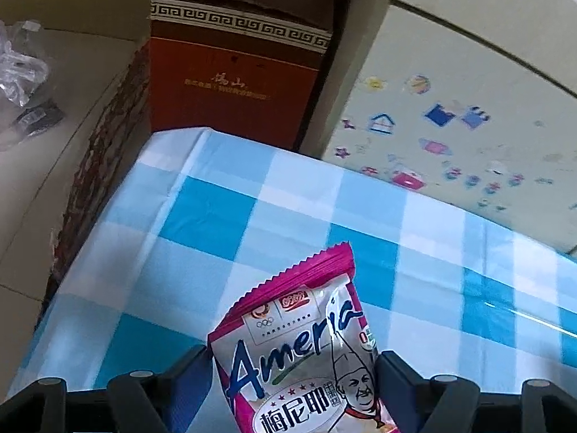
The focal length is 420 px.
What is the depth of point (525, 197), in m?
0.31
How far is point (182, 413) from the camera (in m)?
0.11
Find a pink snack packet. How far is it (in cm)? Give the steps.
Position in the image: (307, 363)
Opposite edges: (222, 389), (377, 348)
Span in the image = √((377 - 222)² + (389 - 348)²) = 160 px
Real span ≈ 5.5 cm
Distance = focal length · real span / span in the image = 420 · 5.5 / 160 = 14.4 cm
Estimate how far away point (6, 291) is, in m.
0.47
